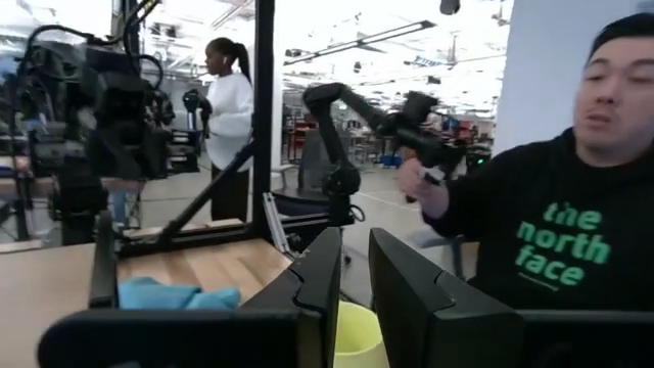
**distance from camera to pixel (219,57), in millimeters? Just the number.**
2033

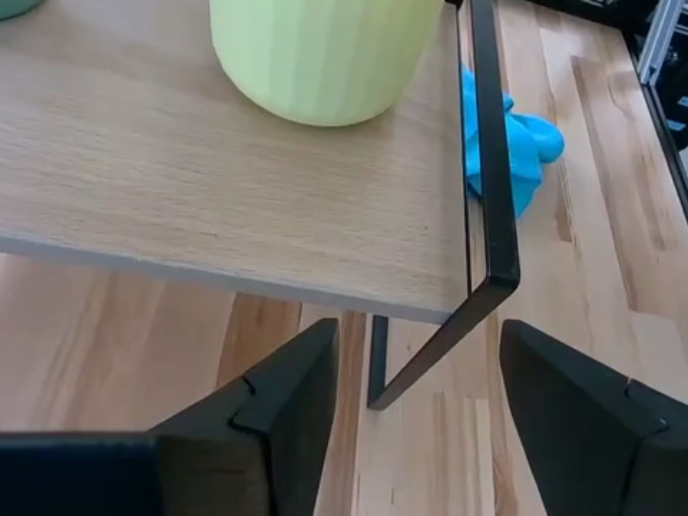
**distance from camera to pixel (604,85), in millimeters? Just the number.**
511

